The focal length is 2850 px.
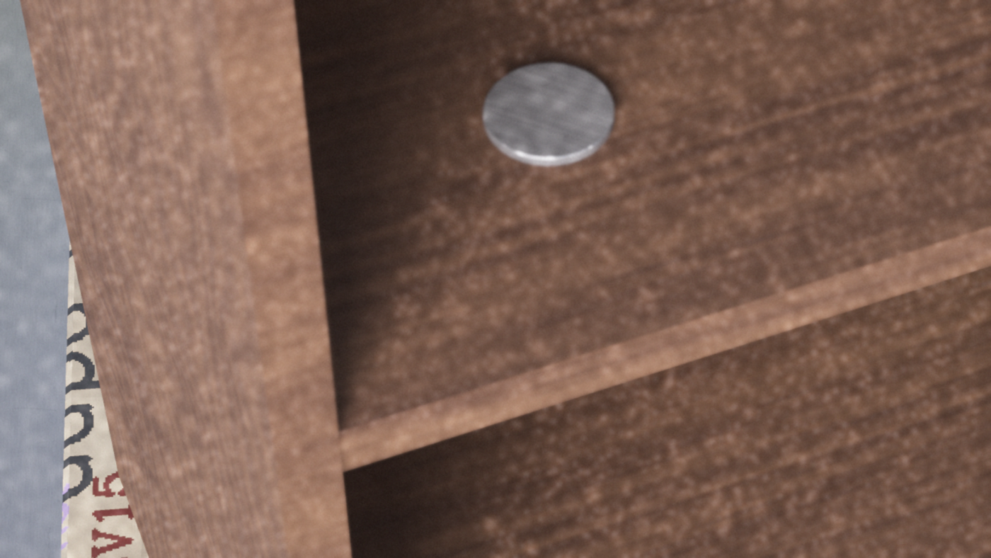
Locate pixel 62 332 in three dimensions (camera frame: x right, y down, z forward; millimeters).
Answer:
(-277, 34, 1821)

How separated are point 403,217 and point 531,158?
0.025 m

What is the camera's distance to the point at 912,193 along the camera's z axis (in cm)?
48.8

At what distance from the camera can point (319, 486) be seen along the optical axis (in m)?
0.466

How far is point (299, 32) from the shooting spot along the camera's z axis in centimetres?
51.6

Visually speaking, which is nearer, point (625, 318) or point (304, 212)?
point (304, 212)

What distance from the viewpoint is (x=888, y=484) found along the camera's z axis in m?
0.613

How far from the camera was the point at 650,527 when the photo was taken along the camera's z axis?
1.993 ft

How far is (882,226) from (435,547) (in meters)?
0.159

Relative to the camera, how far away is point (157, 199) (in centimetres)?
50.7

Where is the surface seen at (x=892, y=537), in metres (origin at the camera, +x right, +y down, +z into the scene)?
(0.084, 0.055, 0.604)

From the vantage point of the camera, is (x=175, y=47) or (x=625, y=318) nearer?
(x=175, y=47)

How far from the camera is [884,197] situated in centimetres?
48.7

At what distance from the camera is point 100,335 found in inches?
28.21

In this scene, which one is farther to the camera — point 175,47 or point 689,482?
point 689,482

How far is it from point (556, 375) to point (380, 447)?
0.031 meters

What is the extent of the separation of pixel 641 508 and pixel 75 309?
27.7cm

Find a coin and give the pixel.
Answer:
(548, 114)
